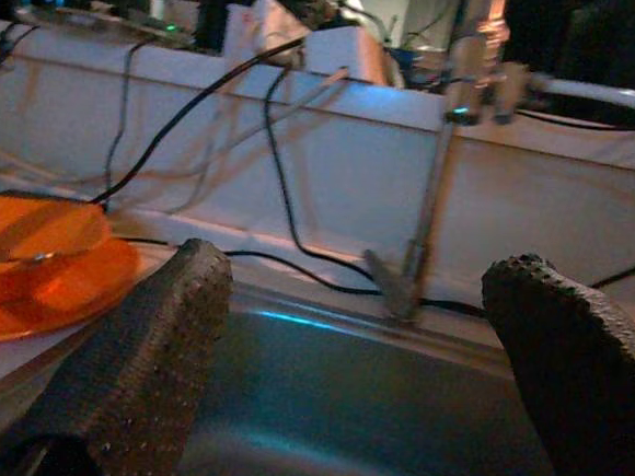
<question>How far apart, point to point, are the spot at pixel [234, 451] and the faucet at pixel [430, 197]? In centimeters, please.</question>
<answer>34 cm</answer>
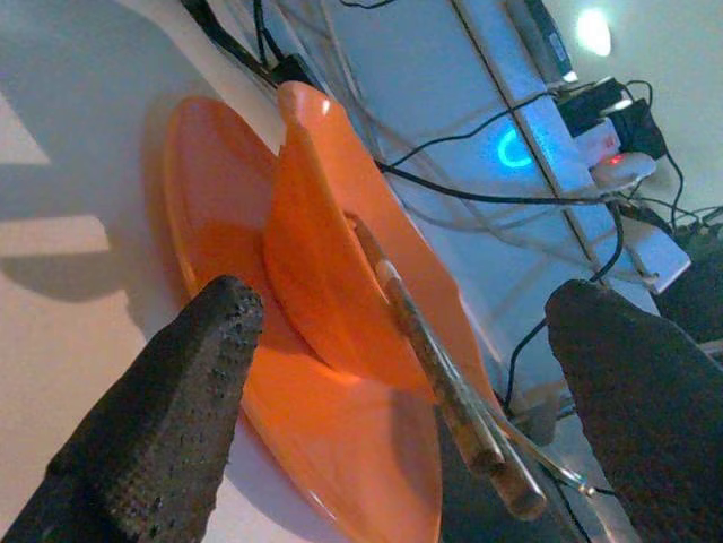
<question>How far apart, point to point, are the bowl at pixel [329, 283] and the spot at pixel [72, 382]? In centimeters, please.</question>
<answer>8 cm</answer>
